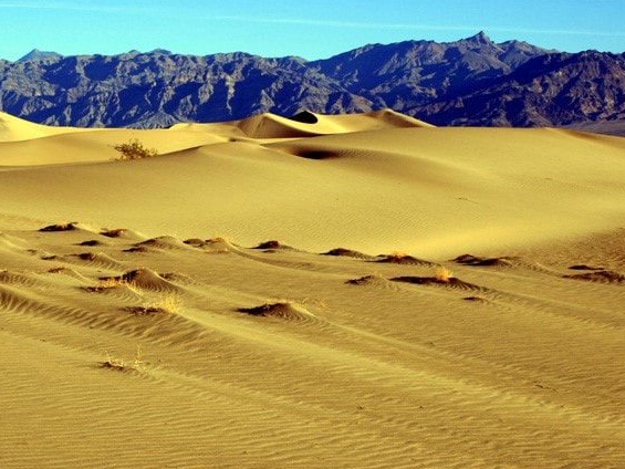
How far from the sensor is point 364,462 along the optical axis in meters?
8.44

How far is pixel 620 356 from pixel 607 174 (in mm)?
38986

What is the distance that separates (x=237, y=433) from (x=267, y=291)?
31.2 feet

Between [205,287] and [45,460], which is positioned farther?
[205,287]

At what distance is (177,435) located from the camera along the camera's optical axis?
8759 mm

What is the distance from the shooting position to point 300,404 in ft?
34.1

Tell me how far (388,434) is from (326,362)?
3050 millimetres

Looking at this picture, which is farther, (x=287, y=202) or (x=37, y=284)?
(x=287, y=202)

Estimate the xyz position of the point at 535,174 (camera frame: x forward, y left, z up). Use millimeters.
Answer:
(49027, -10382, 2807)

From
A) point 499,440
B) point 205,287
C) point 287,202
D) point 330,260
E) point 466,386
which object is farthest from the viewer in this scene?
point 287,202

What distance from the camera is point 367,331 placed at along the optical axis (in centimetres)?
1523

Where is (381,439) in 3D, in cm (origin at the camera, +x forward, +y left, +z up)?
(925, -60, -181)

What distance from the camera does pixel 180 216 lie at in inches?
1282

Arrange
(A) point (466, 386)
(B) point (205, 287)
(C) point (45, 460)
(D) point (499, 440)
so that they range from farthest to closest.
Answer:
(B) point (205, 287) → (A) point (466, 386) → (D) point (499, 440) → (C) point (45, 460)

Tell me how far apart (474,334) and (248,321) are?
10.9ft

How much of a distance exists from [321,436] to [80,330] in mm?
5209

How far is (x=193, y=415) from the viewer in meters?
9.46

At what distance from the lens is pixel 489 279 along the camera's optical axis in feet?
69.5

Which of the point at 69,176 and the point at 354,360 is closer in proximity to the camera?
the point at 354,360

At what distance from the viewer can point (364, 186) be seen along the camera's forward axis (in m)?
39.9

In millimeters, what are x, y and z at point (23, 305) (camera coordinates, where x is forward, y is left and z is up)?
(14422, 4027, -996)

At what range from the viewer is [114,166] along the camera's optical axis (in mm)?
40833

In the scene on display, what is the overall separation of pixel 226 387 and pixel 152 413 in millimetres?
1556
